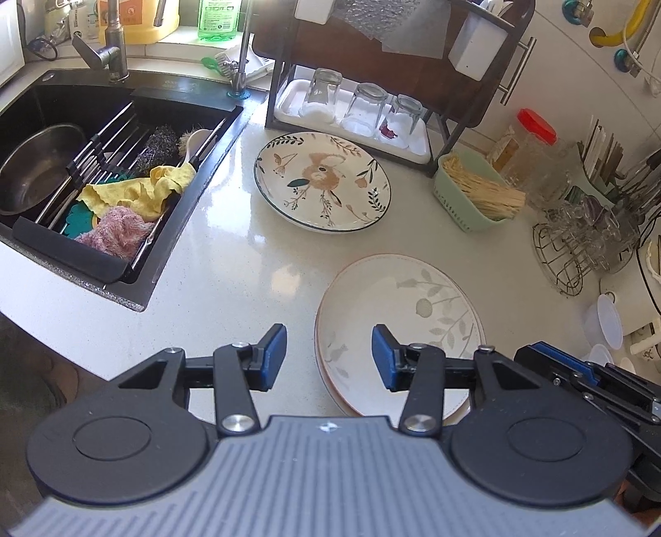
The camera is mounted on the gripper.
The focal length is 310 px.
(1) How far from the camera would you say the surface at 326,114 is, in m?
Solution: 0.498 metres
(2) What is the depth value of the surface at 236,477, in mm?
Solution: 43 millimetres
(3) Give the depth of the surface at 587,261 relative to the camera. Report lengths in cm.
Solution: 55.2 centimetres
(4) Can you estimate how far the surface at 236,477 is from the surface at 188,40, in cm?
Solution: 77.0 centimetres
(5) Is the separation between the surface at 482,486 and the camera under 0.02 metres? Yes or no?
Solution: no
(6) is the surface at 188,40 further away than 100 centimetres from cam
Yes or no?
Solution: no
